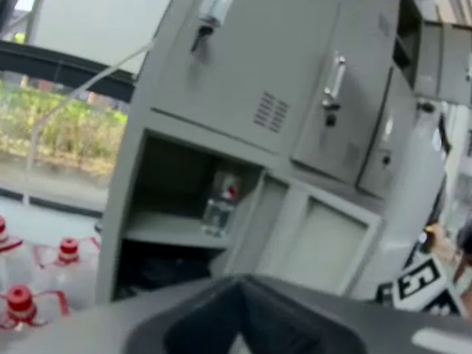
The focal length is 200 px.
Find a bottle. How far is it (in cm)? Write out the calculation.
Position in the image: (221, 206)
Opposite edges: (211, 235), (231, 174)
Size in the image = sqrt((231 - 211)^2 + (235 - 174)^2) = 64 px
Actual size: about 16.0 cm
Distance from the camera = focal length * actual size / size in the image = 200 * 16.0 / 64 = 50.0 cm
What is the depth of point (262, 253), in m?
0.394
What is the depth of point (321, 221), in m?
0.317
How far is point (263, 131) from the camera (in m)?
0.378
